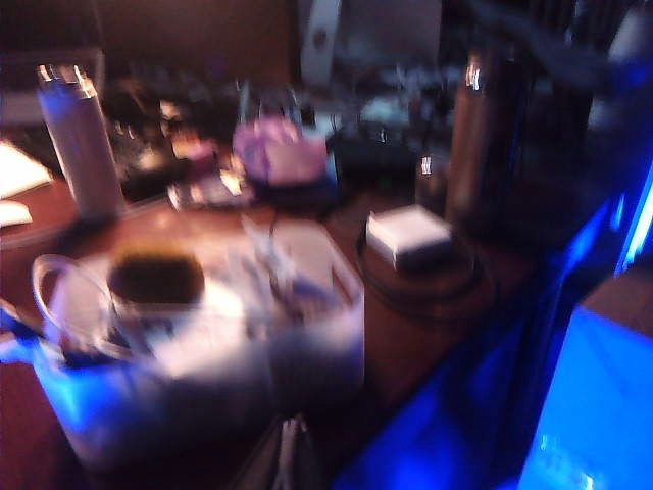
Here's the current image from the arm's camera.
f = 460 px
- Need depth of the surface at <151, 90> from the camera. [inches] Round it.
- 42 in.
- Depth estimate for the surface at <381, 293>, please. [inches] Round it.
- 19 in.
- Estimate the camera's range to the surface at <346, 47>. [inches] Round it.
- 50 in.
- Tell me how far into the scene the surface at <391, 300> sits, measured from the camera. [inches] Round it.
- 19 in.
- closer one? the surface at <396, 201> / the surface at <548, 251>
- The surface at <548, 251>.
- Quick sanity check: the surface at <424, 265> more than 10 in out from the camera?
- Yes.
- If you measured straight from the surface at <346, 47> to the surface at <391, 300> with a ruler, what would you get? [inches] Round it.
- 39 in.
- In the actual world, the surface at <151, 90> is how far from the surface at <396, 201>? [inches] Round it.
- 27 in.
